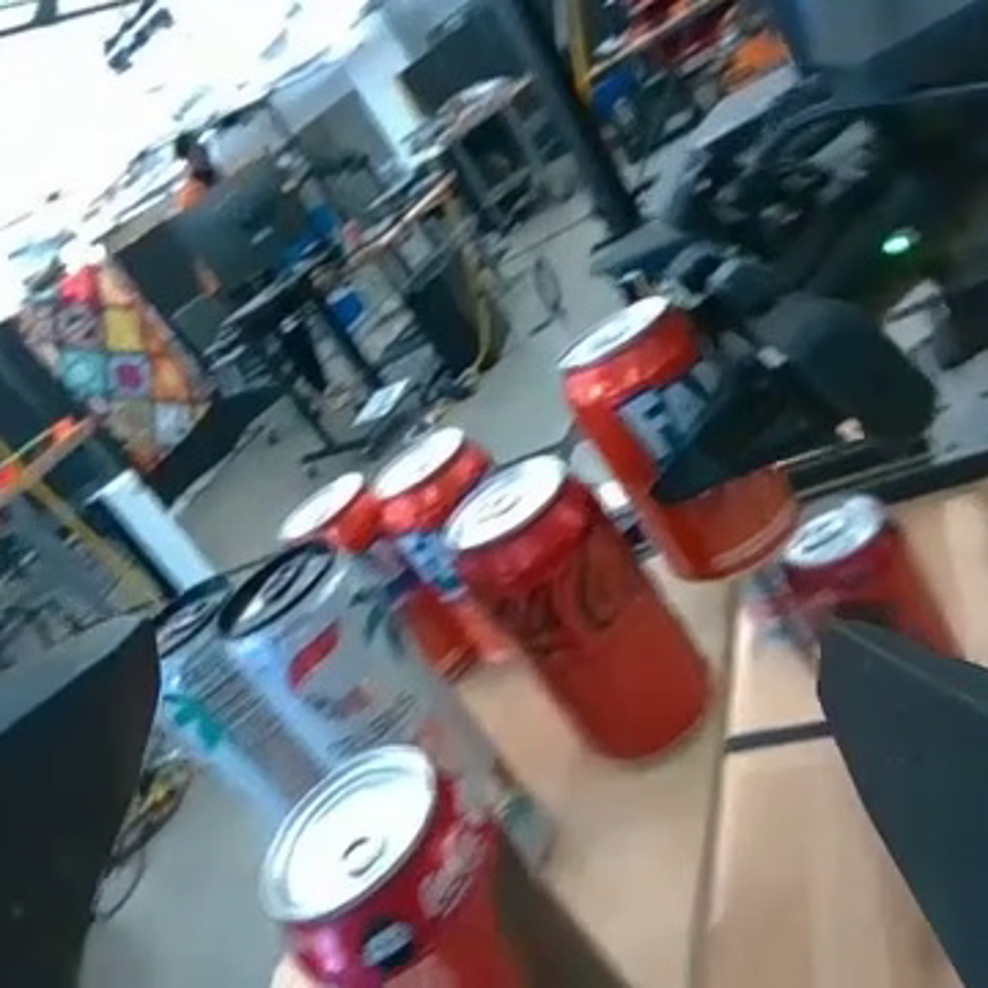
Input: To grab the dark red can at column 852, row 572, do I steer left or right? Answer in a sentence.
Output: In this image, the dark red can at column 852, row 572 sits on the gripper's right.
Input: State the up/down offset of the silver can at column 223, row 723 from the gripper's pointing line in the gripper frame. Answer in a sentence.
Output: To bring the jaws onto the silver can at column 223, row 723 vertically in the wrist view, the gripper should travel 14.2 centimetres down.
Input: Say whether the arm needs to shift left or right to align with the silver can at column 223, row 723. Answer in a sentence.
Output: For alignment with the silver can at column 223, row 723, the direction of travel is left.
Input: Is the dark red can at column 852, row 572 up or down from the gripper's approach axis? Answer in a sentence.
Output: To aim directly at the dark red can at column 852, row 572, the end effector must shift, in its own frame, down.
